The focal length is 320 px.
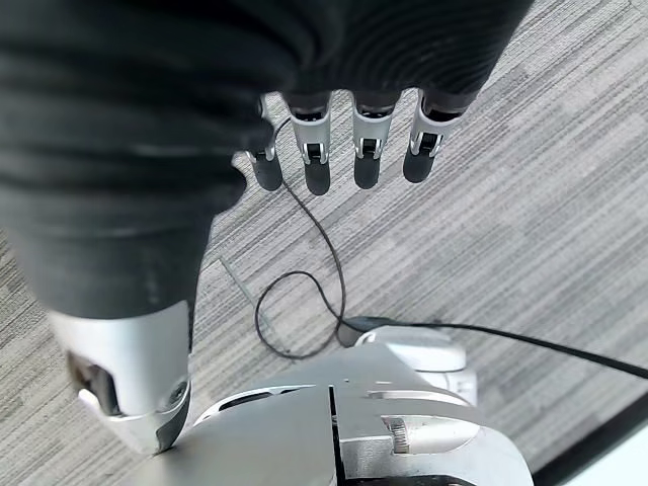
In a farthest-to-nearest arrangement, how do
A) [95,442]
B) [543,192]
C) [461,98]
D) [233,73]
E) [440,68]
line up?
[95,442], [543,192], [461,98], [440,68], [233,73]

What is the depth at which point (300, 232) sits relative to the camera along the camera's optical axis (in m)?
0.62

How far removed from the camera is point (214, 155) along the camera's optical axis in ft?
0.19

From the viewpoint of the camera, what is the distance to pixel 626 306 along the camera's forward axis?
0.52 m

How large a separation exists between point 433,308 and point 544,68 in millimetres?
481

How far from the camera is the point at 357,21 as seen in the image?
6.6cm

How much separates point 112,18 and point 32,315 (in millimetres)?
913

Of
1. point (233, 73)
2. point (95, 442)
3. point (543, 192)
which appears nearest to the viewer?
point (233, 73)

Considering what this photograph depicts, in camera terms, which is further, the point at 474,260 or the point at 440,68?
the point at 474,260

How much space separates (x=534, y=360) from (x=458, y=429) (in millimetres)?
559

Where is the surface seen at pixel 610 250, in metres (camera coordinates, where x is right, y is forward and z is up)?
(0.502, 0.531, 0.013)

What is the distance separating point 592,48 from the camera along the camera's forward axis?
22.37 inches

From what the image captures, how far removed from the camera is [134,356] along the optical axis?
6.2cm

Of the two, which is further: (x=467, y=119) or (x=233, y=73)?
(x=467, y=119)

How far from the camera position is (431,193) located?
1.932 feet

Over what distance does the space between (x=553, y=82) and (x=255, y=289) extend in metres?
0.67

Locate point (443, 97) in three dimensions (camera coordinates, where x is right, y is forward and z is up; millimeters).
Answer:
(45, 107, 54)

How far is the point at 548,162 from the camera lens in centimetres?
56.1

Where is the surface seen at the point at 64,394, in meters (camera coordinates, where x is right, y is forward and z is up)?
(-0.522, 0.680, -0.291)

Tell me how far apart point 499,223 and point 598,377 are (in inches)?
11.93

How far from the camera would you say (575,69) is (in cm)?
56.9

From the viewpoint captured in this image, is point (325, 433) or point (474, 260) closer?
point (325, 433)

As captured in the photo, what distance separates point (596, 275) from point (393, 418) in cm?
61.6
